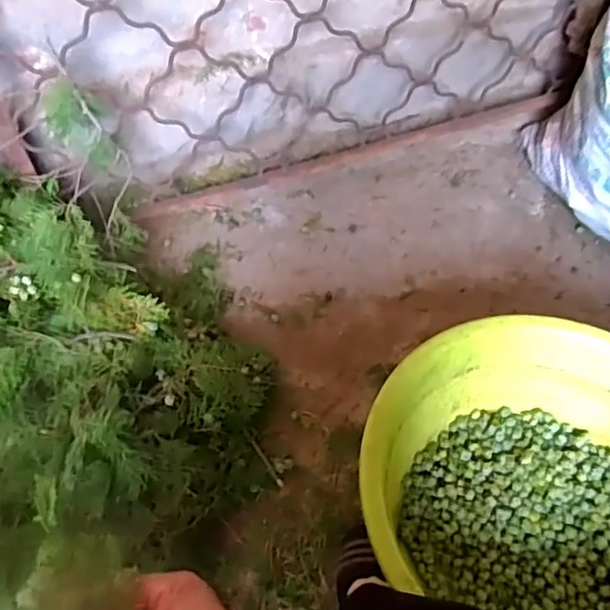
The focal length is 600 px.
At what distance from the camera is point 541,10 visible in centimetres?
119.0

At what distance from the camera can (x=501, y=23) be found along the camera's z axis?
1209mm

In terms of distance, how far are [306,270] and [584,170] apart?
0.507 m

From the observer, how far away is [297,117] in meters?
1.141

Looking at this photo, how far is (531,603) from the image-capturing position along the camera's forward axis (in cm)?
72.8

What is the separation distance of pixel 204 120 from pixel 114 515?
69.8 cm

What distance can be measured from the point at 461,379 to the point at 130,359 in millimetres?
461

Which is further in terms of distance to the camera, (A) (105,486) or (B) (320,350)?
(B) (320,350)

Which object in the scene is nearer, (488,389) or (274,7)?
(488,389)

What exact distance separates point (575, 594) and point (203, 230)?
833 mm

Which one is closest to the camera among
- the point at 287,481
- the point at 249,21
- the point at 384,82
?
the point at 287,481

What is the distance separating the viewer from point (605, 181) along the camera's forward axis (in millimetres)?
978

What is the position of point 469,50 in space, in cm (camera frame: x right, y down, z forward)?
(32.7, -50.4, 119.5)

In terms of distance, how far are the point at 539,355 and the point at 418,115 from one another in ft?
1.994

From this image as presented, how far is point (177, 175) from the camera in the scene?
1.114 m

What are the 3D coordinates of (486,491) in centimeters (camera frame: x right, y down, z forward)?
(24.8, 25.5, 79.8)

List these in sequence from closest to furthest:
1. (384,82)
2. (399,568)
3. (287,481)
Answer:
(399,568)
(287,481)
(384,82)

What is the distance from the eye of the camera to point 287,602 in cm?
75.2

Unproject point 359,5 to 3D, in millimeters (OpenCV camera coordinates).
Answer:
(100, -539, 1092)

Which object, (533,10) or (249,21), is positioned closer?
(249,21)

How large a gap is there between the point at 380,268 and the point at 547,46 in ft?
1.916

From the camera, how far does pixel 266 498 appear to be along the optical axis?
834 millimetres

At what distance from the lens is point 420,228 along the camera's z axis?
1140 mm
